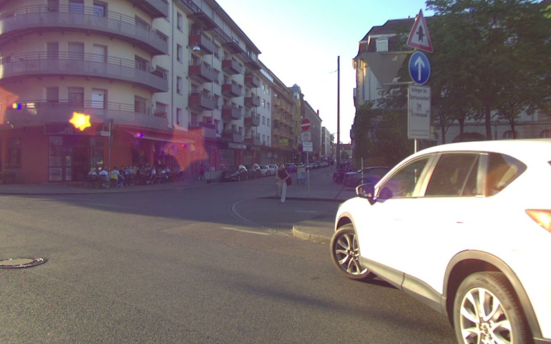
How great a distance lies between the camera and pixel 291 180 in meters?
17.7

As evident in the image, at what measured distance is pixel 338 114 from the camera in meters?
37.8

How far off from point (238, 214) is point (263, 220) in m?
1.89

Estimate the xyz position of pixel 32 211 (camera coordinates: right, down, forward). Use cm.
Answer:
(-761, 121, 1242)

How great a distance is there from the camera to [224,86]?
48086 mm

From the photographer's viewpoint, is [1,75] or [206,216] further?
[1,75]

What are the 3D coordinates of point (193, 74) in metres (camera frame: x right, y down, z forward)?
(-7.67, -8.83, 38.23)

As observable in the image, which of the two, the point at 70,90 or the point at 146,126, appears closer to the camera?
the point at 70,90

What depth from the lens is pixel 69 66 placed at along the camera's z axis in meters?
23.8

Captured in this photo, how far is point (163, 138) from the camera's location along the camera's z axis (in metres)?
31.8

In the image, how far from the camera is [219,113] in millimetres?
47424

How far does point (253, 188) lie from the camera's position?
1170 inches

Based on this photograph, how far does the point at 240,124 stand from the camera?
185 feet

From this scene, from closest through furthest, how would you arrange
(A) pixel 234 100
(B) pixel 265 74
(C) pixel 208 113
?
1. (C) pixel 208 113
2. (A) pixel 234 100
3. (B) pixel 265 74

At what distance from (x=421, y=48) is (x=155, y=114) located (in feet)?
87.8

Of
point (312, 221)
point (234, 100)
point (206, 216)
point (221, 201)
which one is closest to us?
point (312, 221)

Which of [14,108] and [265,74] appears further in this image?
[265,74]

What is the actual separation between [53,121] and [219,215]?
53.2 feet

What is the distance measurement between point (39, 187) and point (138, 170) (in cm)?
607

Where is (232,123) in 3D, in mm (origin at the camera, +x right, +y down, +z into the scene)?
(-5522, -6028, 52683)

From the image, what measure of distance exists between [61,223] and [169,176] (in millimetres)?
23401

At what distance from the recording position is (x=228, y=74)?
49.9 meters

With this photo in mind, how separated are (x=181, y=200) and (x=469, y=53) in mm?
20336
